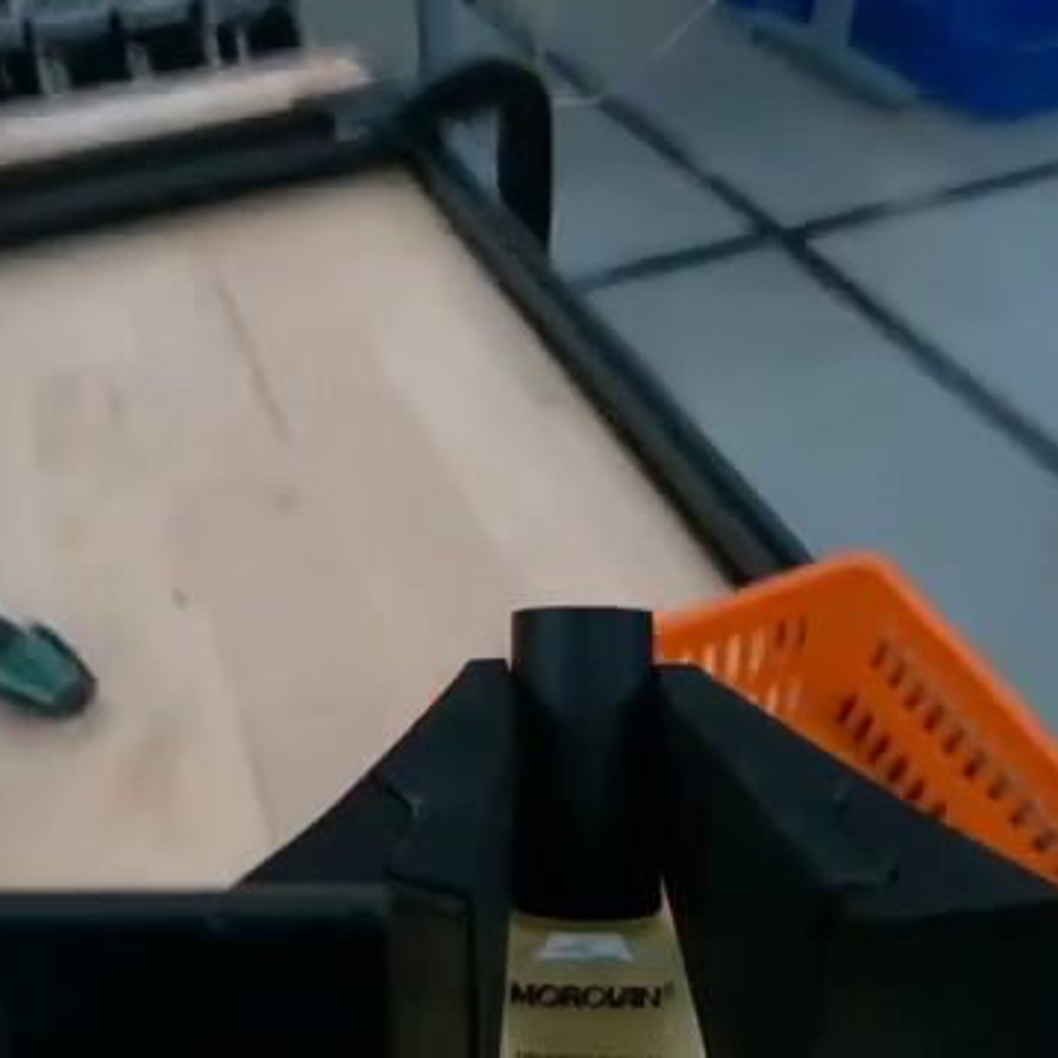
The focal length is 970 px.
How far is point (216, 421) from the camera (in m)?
0.383
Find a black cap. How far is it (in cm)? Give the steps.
Pixel: (583, 648)
Edge pixels: (584, 609), (588, 917)
Apparent span = √((588 − 584)² + (917 − 609)²) = 308 px
Real span ≈ 2.9 cm
Depth = focal length × real span / apparent span = 970 × 2.9 / 308 = 9.1 cm
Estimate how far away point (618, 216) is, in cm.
227.9
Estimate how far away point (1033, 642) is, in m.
1.366
